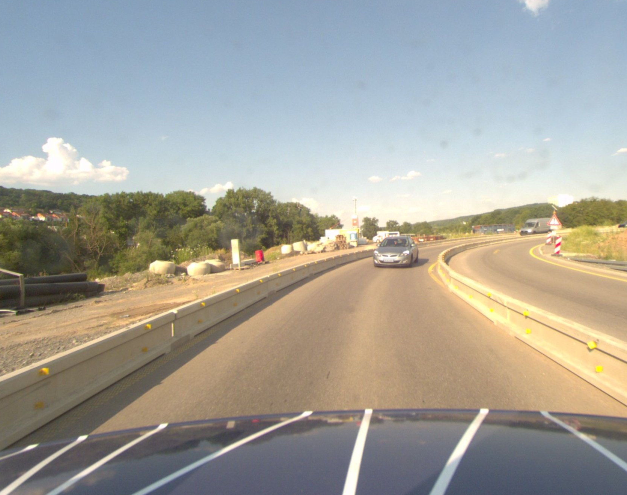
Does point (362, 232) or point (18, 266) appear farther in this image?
point (18, 266)

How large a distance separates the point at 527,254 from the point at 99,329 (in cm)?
2306

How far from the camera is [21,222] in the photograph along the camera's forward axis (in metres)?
89.8

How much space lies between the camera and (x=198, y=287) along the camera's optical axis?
16063 millimetres

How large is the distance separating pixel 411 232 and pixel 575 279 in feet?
202

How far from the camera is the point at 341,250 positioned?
3564 cm

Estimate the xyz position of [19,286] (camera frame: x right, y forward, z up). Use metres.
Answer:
(-9.68, 13.46, -1.29)

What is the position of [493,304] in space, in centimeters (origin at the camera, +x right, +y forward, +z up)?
(305, 533, -96)

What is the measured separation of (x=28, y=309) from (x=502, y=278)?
652 inches

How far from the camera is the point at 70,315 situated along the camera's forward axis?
12067mm

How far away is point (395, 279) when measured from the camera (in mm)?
12335

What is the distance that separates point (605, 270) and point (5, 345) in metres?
17.8

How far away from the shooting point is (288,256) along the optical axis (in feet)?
112

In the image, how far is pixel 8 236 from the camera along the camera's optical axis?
283 ft

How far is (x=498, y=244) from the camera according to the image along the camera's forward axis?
1305 inches

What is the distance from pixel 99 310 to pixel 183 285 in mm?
4928

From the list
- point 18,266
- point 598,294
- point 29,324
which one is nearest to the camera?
point 598,294

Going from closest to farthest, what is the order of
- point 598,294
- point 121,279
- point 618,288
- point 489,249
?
point 598,294 → point 618,288 → point 121,279 → point 489,249

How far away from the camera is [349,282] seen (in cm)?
1180

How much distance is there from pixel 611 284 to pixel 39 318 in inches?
681

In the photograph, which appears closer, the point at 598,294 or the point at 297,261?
the point at 598,294

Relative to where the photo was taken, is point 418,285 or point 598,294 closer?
point 598,294

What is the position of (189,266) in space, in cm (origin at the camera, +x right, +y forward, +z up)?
(-729, 2257, -112)
